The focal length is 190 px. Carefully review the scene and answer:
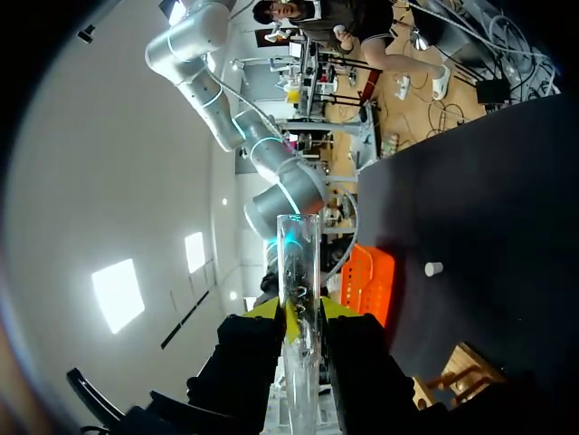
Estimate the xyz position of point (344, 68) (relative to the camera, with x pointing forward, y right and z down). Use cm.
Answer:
(245.1, 79.2, -278.4)

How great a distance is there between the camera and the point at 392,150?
152.3cm

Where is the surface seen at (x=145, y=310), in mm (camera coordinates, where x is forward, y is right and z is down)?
(1473, -1711, 925)

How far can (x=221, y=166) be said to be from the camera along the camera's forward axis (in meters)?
4.006

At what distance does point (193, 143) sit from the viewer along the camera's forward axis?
2737 mm

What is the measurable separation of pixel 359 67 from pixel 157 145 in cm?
252.7

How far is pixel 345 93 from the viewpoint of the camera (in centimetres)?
276.1

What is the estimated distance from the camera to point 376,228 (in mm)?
501

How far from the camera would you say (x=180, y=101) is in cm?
204.9

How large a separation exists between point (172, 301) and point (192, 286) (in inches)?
24.69

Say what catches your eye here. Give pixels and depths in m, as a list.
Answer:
- tube (298, 273): 0.099 m

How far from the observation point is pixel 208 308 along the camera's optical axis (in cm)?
316.3

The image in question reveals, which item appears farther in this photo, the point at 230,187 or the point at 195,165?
the point at 230,187

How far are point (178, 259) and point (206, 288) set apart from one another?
3.557 ft

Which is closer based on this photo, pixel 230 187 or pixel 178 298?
pixel 178 298

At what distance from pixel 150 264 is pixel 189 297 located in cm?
105.5

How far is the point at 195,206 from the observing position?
303.1cm

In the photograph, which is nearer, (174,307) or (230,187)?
(174,307)
